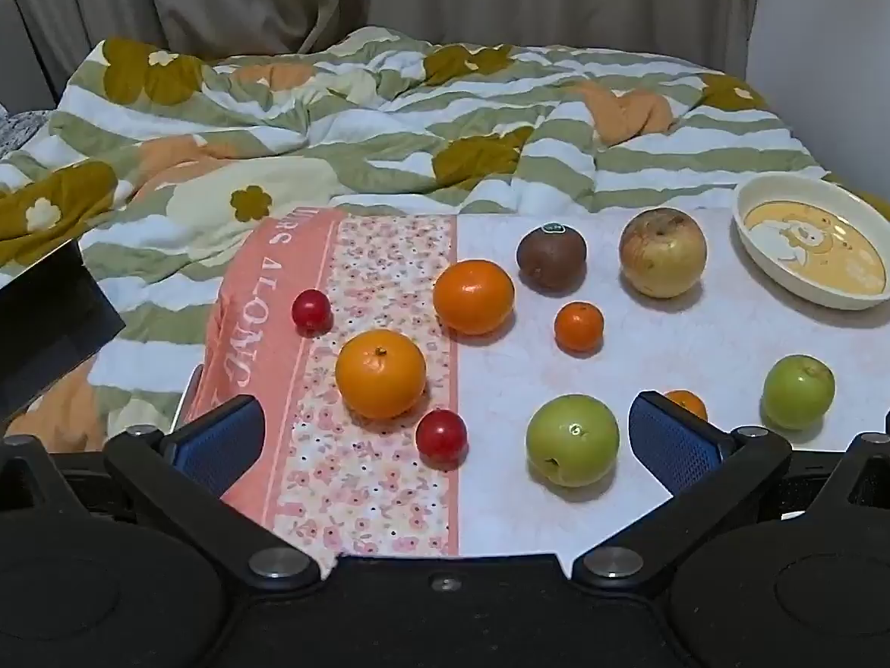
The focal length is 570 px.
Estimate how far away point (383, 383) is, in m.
0.343
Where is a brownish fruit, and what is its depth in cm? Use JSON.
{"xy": [661, 243], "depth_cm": 41.1}
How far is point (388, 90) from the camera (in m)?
1.199
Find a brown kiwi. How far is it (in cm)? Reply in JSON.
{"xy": [551, 257], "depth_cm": 43.8}
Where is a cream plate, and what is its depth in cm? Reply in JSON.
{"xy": [804, 243], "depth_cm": 48.5}
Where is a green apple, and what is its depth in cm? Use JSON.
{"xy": [572, 438], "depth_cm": 30.0}
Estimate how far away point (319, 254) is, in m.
0.494
